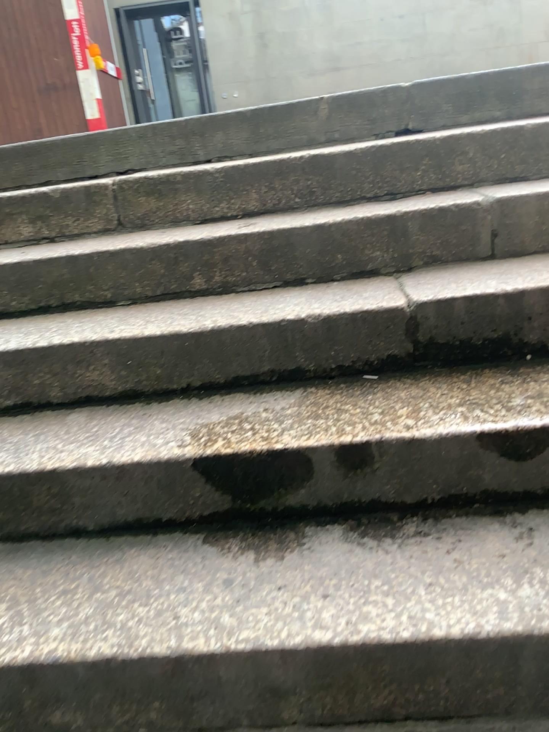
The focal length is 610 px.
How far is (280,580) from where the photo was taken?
1.08 metres

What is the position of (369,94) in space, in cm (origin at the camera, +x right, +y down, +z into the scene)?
(34, -94, 215)

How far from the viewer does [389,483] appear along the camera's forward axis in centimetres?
122

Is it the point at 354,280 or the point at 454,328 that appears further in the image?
the point at 354,280

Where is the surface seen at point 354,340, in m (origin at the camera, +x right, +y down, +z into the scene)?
(0.20, -0.04, 1.47)

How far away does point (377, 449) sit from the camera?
1.18 meters

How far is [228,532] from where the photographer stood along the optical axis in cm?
124

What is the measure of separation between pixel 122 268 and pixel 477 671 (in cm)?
134

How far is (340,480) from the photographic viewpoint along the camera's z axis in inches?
48.3

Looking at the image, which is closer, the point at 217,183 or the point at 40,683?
the point at 40,683

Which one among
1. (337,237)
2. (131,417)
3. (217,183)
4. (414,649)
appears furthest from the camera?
(217,183)

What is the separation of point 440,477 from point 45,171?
1825 millimetres

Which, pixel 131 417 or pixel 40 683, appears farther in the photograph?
pixel 131 417

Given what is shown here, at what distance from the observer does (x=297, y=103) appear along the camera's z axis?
2158mm

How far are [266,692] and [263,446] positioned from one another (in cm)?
43

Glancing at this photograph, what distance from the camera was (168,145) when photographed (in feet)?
7.26

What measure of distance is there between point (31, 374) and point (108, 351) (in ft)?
0.73

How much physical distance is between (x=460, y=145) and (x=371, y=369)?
0.85 m

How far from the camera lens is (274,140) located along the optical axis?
2.17 metres

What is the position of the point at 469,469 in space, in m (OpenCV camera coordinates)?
(0.39, 0.22, 1.19)

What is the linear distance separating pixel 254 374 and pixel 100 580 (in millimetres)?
606

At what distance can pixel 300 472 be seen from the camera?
1.23 metres

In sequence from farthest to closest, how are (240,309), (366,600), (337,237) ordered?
(337,237) → (240,309) → (366,600)
